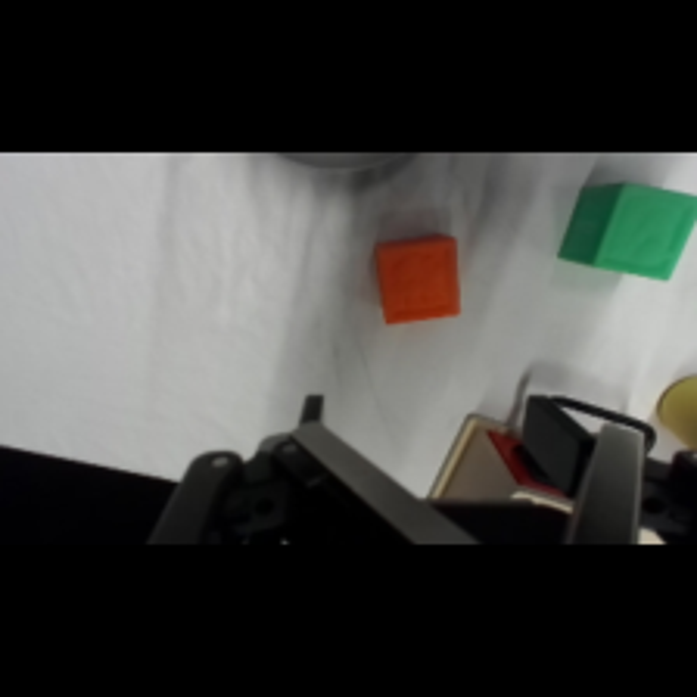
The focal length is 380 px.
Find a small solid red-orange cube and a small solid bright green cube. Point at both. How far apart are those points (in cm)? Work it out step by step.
Small solid red-orange cube: pixel (418, 278), depth ≈ 27.1 cm
Small solid bright green cube: pixel (626, 228), depth ≈ 25.4 cm
Difference across the image ≈ 14.1 cm
Depth difference = 27.1 − 25.4 = 1.7 cm
Total distance = √(difference across the image² + depth difference²) = √(14.1² + 1.7²) = 14.2 cm
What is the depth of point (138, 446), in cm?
38.3
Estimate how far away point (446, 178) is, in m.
0.293
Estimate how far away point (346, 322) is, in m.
0.333
